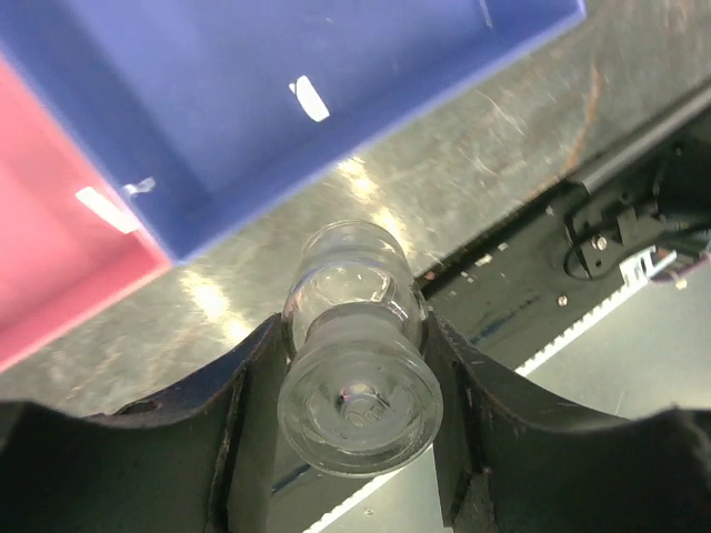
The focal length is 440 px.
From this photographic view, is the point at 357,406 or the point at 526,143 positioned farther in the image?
the point at 526,143

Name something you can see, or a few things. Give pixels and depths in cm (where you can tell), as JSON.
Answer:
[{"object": "purple bin", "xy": [278, 100], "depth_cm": 24.0}, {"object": "tiny clear bottle", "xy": [353, 317]}, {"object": "pink bin", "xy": [56, 255], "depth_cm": 23.1}]

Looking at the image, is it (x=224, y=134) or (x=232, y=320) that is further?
(x=232, y=320)

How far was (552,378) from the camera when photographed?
0.404m

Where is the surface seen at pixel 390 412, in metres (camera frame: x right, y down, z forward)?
(0.007, 0.034, 0.101)

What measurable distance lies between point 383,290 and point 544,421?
0.228 ft

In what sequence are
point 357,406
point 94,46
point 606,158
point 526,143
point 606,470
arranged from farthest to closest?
1. point 606,158
2. point 526,143
3. point 94,46
4. point 357,406
5. point 606,470

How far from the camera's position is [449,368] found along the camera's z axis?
0.098 metres

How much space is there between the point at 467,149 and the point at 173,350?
0.232m

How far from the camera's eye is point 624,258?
1.177 ft

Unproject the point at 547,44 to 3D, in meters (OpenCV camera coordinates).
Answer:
(0.122, -0.147, 0.284)

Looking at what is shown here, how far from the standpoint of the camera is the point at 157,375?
27.8 centimetres

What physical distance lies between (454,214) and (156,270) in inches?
7.88

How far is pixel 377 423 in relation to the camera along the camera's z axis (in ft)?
0.332

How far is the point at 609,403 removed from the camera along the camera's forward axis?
0.445 meters

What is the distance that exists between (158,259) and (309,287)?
99 millimetres

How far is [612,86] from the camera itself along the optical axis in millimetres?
311

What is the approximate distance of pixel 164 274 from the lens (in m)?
0.257
